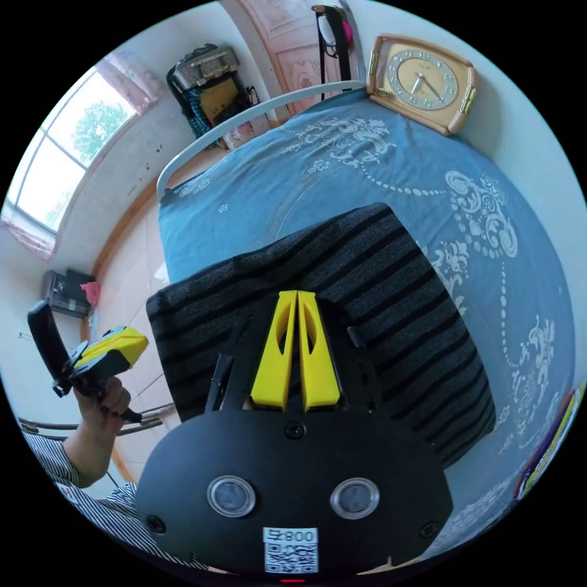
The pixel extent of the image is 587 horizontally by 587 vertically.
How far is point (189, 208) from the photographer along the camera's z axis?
40.8 cm

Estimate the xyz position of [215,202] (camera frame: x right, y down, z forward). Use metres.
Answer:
(-0.217, -0.256, 0.389)

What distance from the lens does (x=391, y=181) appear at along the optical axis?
294 millimetres

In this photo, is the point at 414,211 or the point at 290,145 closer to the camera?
the point at 414,211

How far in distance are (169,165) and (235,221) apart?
1.222 feet

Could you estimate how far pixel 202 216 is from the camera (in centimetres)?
39.0

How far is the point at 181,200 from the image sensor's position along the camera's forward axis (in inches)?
16.45

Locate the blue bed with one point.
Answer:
[428, 183]

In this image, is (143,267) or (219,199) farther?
(143,267)

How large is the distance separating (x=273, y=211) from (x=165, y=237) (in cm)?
34.8

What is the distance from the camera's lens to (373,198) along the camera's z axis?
0.966 feet

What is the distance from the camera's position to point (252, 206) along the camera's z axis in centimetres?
35.6

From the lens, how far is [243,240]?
341 millimetres

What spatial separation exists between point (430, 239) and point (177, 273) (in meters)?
0.565

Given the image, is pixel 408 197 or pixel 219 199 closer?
pixel 408 197

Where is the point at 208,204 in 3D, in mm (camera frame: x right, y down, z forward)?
(-241, -256, 394)

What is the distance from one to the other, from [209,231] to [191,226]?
8.2cm

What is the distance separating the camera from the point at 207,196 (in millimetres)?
402
